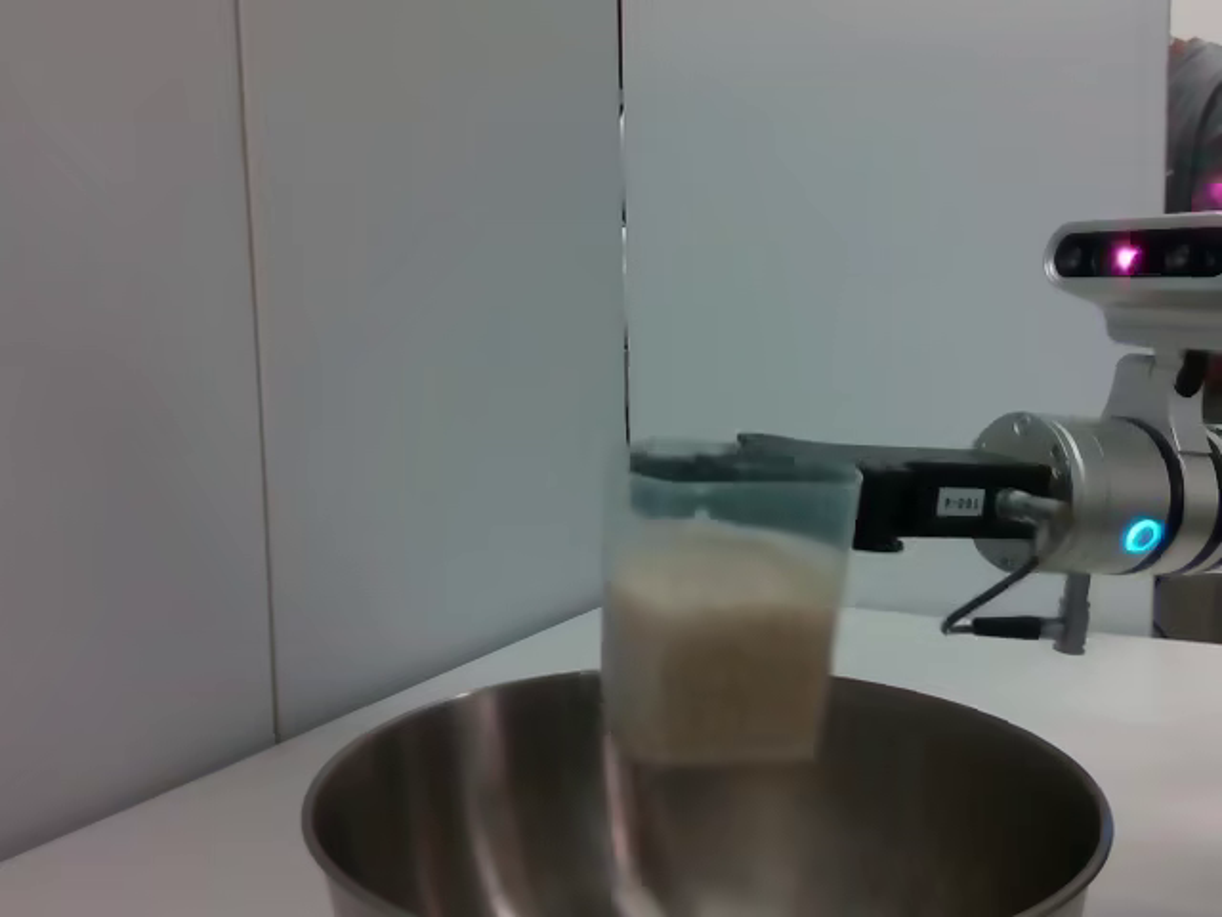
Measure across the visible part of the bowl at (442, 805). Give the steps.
Real size ≈ 20.7 cm
Opposite edges: (308, 793), (1102, 793)
Size in the image = 1102 − 308 = 794 px
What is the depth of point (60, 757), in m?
0.531
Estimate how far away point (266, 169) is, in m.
0.621
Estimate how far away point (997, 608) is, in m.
0.846
